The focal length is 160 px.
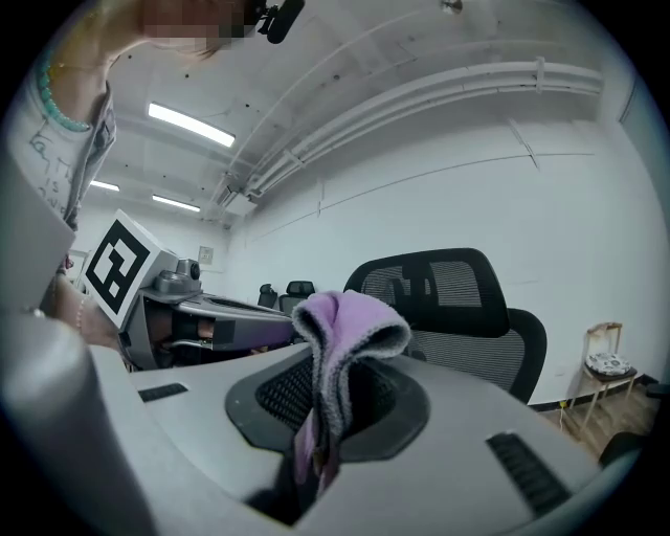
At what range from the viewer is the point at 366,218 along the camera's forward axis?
163.2 cm

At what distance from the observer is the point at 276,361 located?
6.9cm

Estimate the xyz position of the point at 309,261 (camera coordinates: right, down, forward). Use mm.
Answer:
(-341, -52, 2074)

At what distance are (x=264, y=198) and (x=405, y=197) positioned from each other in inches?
125.10

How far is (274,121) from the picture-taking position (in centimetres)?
193.3

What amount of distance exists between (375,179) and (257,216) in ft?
9.612

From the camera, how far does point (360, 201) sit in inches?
67.52

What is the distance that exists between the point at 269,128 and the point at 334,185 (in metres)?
1.593

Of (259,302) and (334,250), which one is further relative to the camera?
(259,302)

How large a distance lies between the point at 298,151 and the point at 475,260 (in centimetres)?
218.2

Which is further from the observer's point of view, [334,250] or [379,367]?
[334,250]

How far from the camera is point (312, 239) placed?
2110 mm

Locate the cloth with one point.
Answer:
(344, 325)

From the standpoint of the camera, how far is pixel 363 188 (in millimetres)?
1719

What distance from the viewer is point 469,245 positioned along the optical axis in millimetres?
1015

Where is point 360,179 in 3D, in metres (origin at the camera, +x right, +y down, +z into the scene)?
(0.305, -1.030, 1.766)

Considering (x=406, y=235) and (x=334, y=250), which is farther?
(x=334, y=250)

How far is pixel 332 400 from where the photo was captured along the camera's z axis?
0.245 ft
